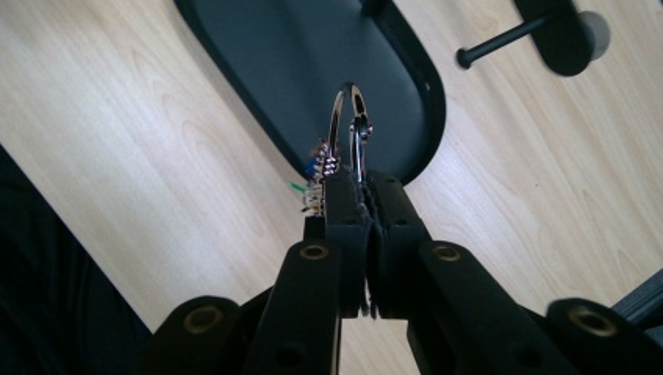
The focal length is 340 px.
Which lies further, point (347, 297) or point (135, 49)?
point (135, 49)

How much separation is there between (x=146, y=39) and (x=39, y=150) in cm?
13.7

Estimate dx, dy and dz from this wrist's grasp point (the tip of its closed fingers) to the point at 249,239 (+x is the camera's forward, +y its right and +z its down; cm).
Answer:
(21.0, -8.6, 4.3)

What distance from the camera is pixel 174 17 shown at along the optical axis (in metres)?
0.305

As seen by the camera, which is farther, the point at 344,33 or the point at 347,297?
the point at 344,33

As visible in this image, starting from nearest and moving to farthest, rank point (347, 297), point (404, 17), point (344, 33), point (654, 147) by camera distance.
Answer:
1. point (347, 297)
2. point (404, 17)
3. point (344, 33)
4. point (654, 147)

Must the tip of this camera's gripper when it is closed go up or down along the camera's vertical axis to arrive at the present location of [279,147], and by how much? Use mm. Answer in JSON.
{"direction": "up", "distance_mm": 43}

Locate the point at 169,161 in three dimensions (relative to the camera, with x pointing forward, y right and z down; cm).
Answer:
(31.1, -14.8, -2.3)

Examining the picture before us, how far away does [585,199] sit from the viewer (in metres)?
0.355

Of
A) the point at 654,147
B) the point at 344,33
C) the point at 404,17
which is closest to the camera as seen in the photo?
the point at 404,17

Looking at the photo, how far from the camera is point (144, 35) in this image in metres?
0.304

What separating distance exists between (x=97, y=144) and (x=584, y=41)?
354 millimetres

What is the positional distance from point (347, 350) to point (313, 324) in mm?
318

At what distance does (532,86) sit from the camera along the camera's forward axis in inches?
13.49

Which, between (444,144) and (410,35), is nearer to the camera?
(410,35)

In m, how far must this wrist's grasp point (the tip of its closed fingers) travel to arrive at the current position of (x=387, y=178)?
0.014

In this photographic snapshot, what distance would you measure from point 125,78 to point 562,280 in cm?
47.5

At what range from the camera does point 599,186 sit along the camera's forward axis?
35.6 cm

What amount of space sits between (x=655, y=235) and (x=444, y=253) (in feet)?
1.440

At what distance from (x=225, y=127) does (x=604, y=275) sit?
0.421 m

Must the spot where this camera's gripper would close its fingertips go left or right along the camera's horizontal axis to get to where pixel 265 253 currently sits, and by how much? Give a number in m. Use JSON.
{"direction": "left", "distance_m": 0.072}

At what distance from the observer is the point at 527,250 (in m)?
0.351

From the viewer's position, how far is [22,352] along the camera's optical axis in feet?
1.026

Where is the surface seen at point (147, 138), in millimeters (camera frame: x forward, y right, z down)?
(308, -167, -45)

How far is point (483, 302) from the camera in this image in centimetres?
5.8

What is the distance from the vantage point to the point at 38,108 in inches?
11.76

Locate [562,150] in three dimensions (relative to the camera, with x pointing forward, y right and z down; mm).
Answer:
(350, 239, -38)
